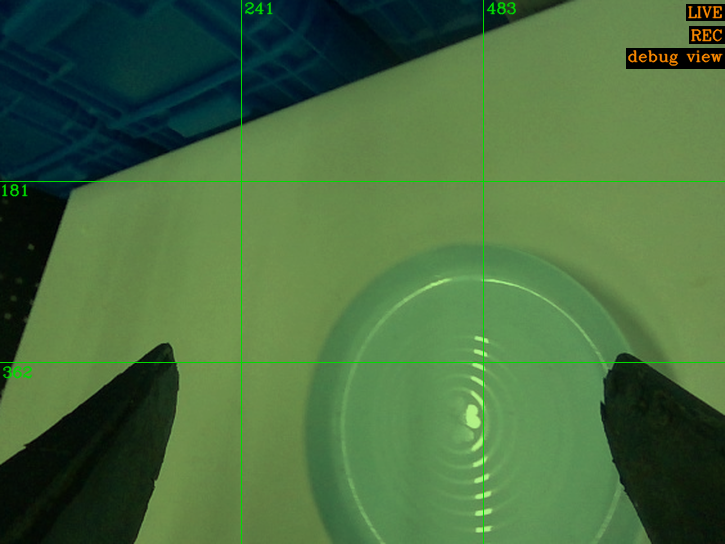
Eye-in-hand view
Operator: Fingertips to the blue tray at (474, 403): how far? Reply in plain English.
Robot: Straight-line range from the fingertips to the blue tray at (474, 403): 18.0 cm.
